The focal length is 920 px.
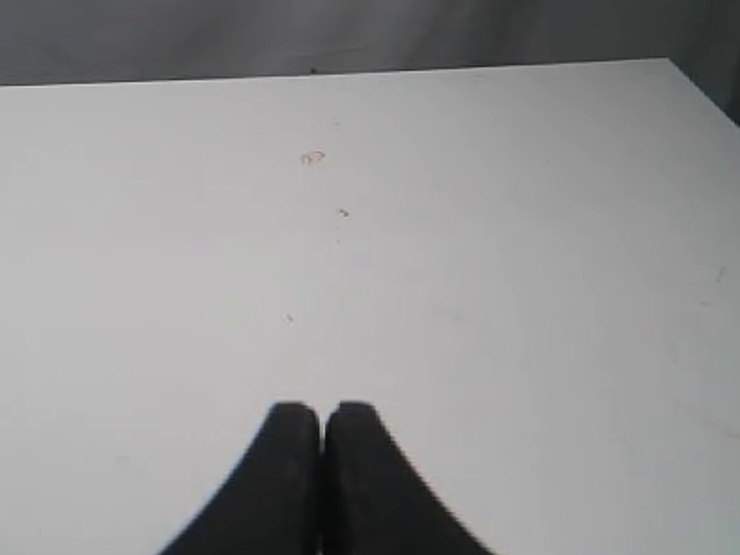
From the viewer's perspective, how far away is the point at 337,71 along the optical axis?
1.003 metres

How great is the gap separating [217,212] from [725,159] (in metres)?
0.307

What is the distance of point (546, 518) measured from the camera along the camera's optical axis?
343mm

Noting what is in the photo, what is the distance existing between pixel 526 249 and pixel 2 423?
0.885 ft

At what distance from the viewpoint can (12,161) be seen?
0.557 m

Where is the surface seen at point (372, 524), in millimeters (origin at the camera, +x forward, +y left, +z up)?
(86, 0, -23)

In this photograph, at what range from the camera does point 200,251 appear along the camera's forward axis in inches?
18.95

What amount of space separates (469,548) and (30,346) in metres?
0.369

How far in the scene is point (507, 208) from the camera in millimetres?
523

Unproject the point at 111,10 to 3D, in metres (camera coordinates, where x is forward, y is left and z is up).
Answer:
(0.918, 0.263, 0.271)

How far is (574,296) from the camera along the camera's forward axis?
1.491 feet

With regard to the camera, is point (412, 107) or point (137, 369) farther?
point (412, 107)

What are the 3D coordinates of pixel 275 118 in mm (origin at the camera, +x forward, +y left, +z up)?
(614, 63, 107)

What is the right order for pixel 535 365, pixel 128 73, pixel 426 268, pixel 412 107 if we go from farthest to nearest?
pixel 128 73
pixel 412 107
pixel 426 268
pixel 535 365

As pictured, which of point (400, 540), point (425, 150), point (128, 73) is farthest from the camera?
point (128, 73)

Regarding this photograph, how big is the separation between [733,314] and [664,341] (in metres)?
0.042

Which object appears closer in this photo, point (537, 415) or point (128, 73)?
point (537, 415)

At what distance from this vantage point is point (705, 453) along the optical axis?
1.222 feet

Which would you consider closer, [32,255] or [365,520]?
[365,520]

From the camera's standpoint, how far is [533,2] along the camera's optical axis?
3.276 feet

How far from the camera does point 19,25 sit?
0.907 m

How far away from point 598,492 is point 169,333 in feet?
0.653

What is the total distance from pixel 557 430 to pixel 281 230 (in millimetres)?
192
